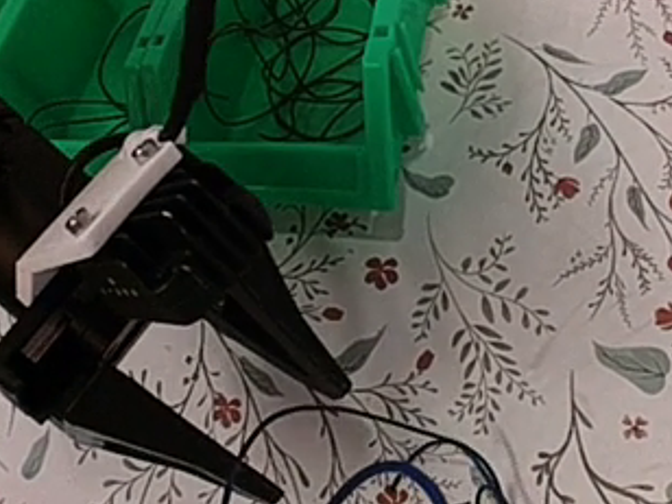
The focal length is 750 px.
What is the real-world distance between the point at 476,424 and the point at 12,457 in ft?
0.79

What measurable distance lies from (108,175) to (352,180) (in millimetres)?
152

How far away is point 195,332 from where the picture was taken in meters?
0.36

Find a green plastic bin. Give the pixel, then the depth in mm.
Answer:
(369, 136), 310 mm

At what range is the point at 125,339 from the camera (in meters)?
0.24

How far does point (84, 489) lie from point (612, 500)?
24.2 centimetres

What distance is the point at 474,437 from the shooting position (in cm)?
29.6

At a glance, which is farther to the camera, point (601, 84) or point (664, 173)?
point (601, 84)

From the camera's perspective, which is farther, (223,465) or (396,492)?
(396,492)

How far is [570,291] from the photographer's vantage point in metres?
0.31

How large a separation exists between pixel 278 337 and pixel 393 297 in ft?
0.28

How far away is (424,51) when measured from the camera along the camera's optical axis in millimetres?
390

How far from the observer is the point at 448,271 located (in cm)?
33.1

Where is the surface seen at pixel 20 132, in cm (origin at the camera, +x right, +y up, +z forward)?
(-11.0, 3.9, 24.1)

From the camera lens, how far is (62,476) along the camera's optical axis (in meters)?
0.35

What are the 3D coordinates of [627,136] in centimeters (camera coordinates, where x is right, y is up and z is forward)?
(13.8, 5.4, 33.0)

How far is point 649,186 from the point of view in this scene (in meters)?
0.32

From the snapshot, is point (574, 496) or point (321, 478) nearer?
point (574, 496)
